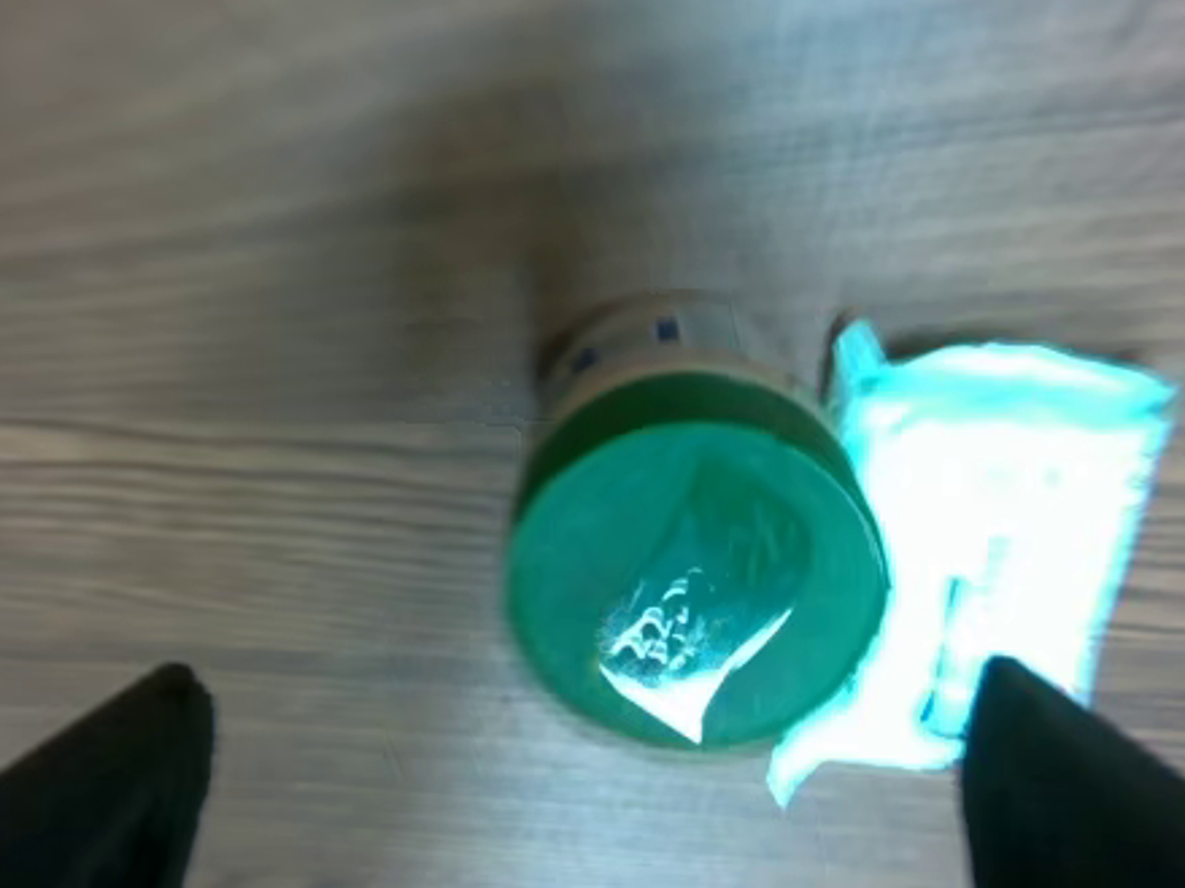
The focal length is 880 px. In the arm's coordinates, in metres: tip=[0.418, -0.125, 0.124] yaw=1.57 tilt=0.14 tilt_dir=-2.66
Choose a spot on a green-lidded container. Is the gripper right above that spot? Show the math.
Green-lidded container: pixel (697, 562)
Spot straight below the gripper: (574, 517)
Error right in the image ≈ 0.019 m
Error up in the image ≈ -0.007 m
Image right, in the arm's axes = (cos(yaw), sin(yaw)) = (cos(1.57), sin(1.57)) = (0.001, 1.000)
Image up, in the arm's axes = (-sin(yaw), cos(yaw)) = (-1.000, 0.001)
Move = error right × image right + error up × image up = 0.019 × (0.001, 1.000) + (-0.007) × (-1.000, 0.001) = (0.007, 0.019) m
Goal = tip + move = (0.418, -0.125) + (0.007, 0.019) = (0.425, -0.106) m
Distance to move = √(0.007² + 0.019²) = 0.02025 m
Lined up (within 0.02 m)? 0.02025 ≥ 0.02, so no
